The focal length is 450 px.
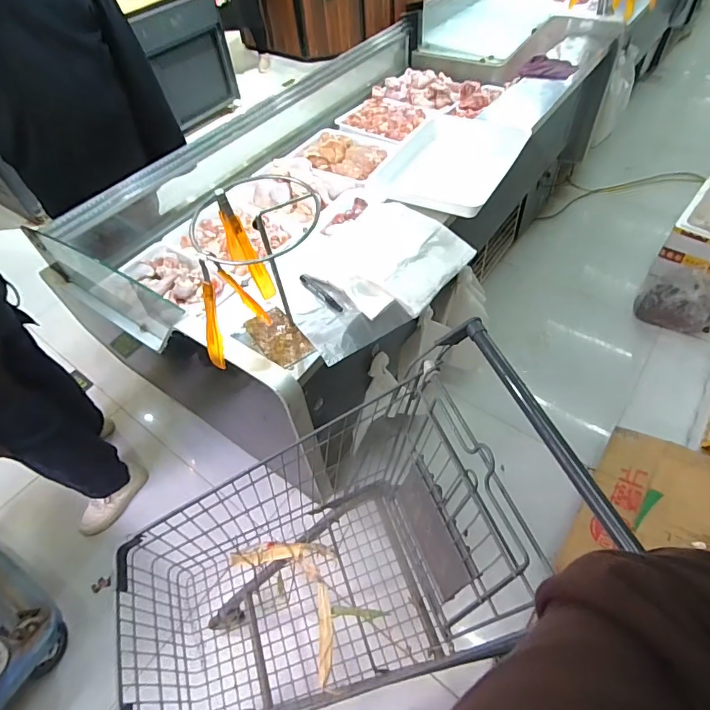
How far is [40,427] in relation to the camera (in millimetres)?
1257

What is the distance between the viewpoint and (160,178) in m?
1.558

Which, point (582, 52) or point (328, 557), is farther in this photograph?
point (582, 52)

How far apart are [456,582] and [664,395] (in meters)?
1.391

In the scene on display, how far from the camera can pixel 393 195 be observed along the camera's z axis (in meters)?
1.100

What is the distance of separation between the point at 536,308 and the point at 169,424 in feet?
5.285

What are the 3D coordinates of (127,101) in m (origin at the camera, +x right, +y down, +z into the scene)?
(-0.648, -0.725, 1.273)

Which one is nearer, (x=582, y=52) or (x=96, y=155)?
(x=96, y=155)

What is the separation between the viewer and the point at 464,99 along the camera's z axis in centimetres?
191.5

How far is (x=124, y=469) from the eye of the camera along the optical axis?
1567 millimetres

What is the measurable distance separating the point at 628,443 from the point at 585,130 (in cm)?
143.6

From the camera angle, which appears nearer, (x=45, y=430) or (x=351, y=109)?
(x=45, y=430)

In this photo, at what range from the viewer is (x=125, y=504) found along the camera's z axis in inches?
61.57

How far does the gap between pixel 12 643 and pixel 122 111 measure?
1.424m

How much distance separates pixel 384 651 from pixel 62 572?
3.619 feet

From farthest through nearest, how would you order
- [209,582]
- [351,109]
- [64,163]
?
[351,109]
[64,163]
[209,582]

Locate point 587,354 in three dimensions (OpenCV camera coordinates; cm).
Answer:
(97.3, -0.3, 184.8)

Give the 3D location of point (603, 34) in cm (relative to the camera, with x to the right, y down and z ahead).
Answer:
(96.9, -124.6, 169.1)

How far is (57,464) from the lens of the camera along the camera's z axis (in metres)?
1.321

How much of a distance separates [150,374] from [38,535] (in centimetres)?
64.9

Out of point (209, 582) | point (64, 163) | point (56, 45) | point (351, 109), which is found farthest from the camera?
point (351, 109)

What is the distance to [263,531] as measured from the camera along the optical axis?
104.1cm

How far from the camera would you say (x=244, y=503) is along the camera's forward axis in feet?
2.997
